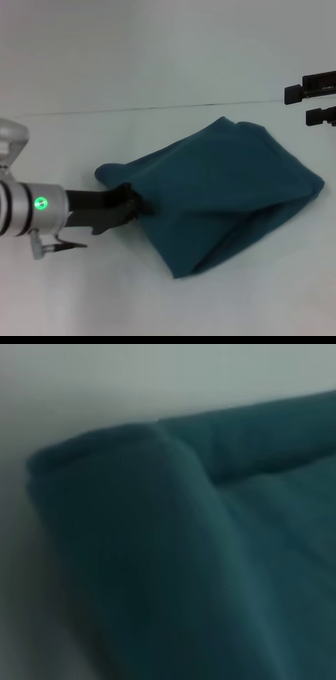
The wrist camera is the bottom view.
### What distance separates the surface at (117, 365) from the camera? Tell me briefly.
Relative to the camera, the surface at (117, 365) sits at a depth of 243 mm.

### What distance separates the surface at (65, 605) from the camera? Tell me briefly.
Relative to the camera, the surface at (65, 605) sits at a depth of 205 mm.

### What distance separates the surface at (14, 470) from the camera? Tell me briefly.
Relative to the camera, the surface at (14, 470) sits at a depth of 201 mm.

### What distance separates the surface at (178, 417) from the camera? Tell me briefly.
Relative to the camera, the surface at (178, 417) sits at a depth of 260 mm.

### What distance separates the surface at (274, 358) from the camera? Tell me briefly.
Relative to the camera, the surface at (274, 358) sits at a depth of 322 mm.

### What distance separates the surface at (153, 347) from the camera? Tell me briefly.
Relative to the camera, the surface at (153, 347) sits at a depth of 259 mm.

